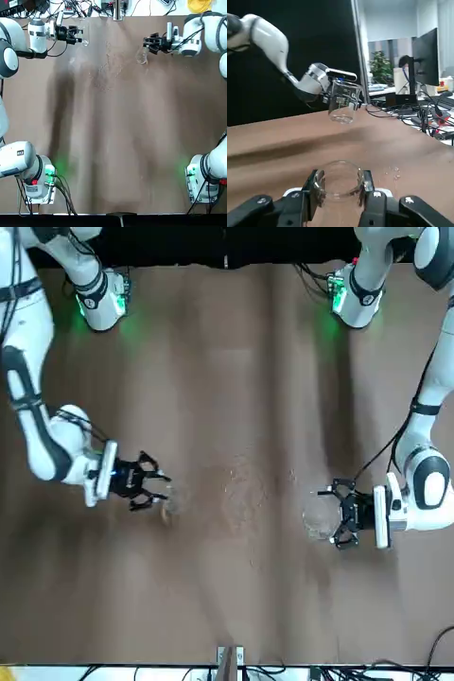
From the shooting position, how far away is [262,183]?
53.5cm

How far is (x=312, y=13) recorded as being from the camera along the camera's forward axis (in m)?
1.328

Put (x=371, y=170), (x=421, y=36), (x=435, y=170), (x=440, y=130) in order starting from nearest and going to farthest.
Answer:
(x=435, y=170), (x=371, y=170), (x=440, y=130), (x=421, y=36)

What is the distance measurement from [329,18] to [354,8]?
0.687ft

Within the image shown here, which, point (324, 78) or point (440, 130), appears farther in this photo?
point (440, 130)

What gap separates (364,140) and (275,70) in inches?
16.89

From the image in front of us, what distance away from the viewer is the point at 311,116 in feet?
4.603

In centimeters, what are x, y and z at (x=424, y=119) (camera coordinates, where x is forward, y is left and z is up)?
(75.4, -35.7, -2.7)

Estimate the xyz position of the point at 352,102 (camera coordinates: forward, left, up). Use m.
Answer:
(0.625, -0.042, 0.038)

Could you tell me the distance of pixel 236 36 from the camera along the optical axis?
61.7 centimetres

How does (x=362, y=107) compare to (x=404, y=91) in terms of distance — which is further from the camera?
(x=404, y=91)

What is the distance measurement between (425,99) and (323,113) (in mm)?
786

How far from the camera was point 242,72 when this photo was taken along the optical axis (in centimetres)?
139.1

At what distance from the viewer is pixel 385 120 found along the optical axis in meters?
0.980

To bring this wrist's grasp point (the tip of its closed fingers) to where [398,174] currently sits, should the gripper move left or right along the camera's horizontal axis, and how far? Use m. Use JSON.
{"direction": "right", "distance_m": 0.149}

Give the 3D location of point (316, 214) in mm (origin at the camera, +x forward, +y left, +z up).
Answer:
(158, 20, -87)

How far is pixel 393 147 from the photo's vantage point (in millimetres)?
633

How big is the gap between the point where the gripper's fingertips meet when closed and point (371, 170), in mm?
377

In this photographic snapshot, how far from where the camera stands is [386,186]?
428mm

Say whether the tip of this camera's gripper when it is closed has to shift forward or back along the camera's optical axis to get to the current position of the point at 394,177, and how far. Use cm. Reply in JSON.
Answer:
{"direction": "forward", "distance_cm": 30.0}

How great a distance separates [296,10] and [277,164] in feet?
3.698

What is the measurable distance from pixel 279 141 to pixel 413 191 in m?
0.691

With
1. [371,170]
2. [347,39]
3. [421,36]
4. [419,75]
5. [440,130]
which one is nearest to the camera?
[371,170]

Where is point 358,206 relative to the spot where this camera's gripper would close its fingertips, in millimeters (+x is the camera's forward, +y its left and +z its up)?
(-8, -13, -20)

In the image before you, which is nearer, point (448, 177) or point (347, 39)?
point (448, 177)

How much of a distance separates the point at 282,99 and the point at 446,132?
1.177 m

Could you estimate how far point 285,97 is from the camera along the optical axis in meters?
1.456
